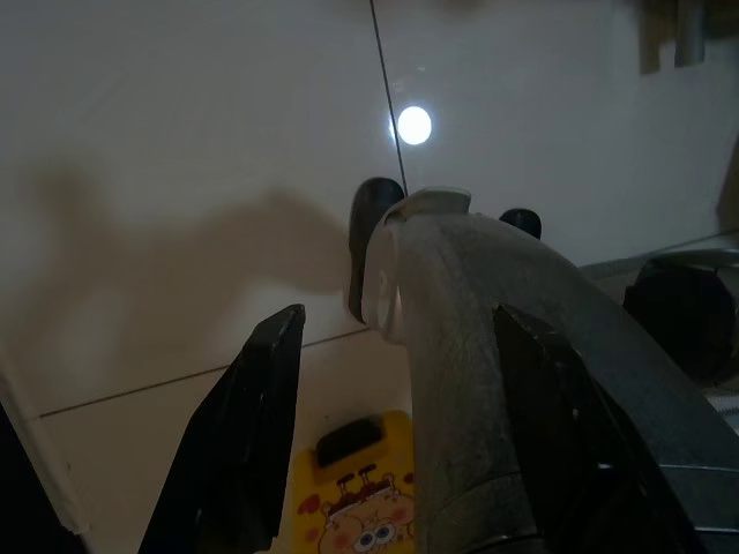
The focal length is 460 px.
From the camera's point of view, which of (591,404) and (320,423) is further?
(320,423)

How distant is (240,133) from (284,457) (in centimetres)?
51.3

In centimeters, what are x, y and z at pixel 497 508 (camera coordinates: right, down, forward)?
(2.6, 4.7, 9.2)

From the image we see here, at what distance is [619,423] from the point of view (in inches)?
3.02

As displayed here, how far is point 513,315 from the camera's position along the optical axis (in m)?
0.10

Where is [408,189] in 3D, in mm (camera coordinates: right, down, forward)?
(52, -108, 584)

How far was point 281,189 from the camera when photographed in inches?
22.21

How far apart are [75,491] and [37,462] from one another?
61mm

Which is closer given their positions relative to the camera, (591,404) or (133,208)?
(591,404)

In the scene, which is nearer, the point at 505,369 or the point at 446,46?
the point at 505,369

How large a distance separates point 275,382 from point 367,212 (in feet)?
1.58

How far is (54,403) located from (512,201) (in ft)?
2.08

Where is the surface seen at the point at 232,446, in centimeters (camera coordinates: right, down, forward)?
(-2.1, 2.6, 7.2)

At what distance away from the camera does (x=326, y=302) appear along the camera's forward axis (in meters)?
0.60

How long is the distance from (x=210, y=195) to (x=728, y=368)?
520 mm

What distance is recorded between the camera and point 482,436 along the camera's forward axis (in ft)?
0.35

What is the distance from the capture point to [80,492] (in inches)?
23.82

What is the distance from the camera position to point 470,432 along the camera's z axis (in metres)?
0.11

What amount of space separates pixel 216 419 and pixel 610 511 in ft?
0.21

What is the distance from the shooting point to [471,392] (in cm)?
11.5

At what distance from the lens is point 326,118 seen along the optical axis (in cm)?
55.4
